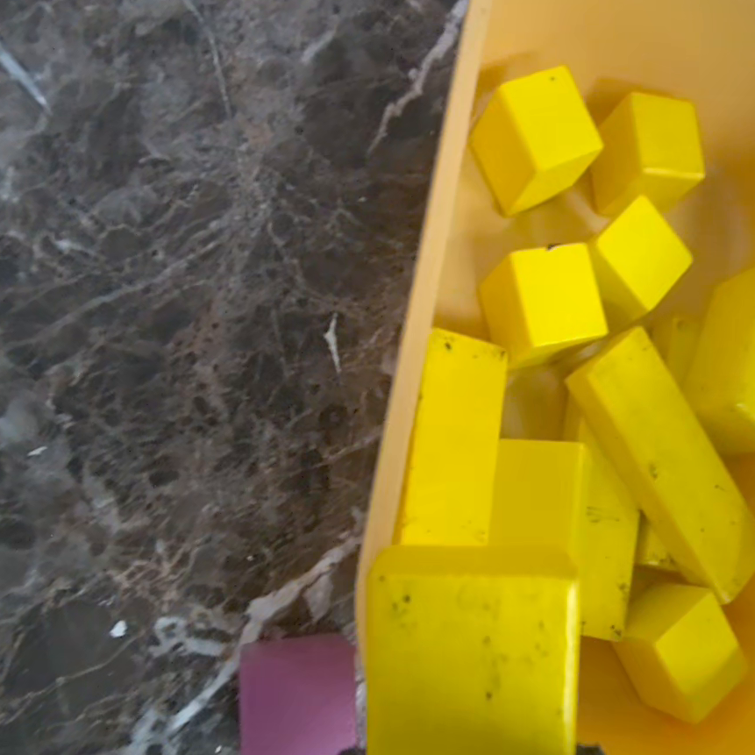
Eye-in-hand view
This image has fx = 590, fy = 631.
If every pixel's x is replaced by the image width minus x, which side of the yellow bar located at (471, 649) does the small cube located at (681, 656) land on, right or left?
left
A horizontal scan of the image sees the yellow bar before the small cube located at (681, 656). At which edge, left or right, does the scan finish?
right
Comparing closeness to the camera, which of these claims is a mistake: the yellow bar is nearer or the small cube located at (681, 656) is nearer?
the small cube is nearer
